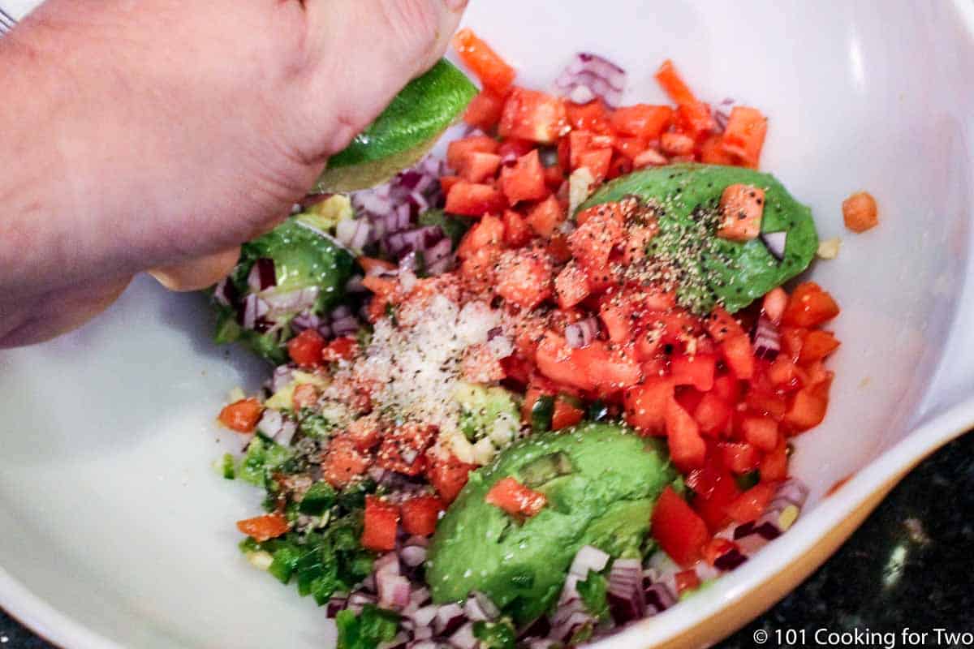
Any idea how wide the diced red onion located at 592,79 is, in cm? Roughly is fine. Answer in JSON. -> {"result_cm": 2}
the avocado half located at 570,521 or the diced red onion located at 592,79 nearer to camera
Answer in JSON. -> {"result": "avocado half"}
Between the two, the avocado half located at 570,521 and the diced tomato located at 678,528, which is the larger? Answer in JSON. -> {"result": "avocado half"}
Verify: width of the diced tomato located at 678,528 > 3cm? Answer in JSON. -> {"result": false}
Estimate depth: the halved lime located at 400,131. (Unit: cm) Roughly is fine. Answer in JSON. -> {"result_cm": 33}
